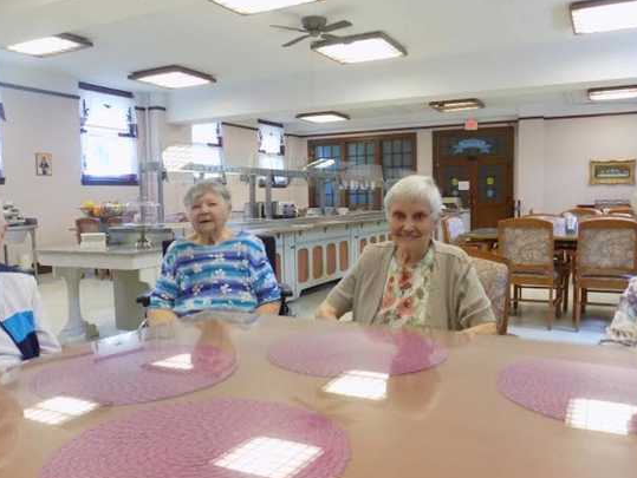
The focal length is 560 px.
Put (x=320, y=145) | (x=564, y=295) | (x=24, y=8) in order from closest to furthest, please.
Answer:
(x=24, y=8) < (x=564, y=295) < (x=320, y=145)

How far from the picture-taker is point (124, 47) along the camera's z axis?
6312mm

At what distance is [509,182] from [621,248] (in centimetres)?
738

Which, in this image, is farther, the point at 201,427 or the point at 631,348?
the point at 631,348

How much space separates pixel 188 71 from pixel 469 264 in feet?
19.5

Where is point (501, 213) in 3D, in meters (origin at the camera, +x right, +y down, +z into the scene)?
(3.74, -0.53, 11.56)

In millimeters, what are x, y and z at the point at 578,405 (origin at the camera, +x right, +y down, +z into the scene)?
(489, 313, 1051)

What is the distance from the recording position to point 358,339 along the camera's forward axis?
63.5 inches

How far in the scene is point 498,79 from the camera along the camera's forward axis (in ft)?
23.0

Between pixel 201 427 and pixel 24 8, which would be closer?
pixel 201 427

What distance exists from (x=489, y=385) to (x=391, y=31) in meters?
5.41

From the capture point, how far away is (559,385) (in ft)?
3.83

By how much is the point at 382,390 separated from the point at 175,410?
0.41 m

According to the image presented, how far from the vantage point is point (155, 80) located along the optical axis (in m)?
7.40

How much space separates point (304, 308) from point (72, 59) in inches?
170

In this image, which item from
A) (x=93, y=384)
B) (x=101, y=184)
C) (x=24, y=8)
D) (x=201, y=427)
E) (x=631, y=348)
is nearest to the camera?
(x=201, y=427)

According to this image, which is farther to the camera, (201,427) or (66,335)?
(66,335)

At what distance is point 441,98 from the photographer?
7523 millimetres

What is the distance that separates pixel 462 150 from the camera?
11772 millimetres

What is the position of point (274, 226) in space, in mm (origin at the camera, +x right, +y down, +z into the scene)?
(-420, -123, 5412)

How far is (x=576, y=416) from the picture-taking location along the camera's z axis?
100 cm

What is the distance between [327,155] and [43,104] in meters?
6.67

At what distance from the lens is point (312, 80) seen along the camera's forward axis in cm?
798
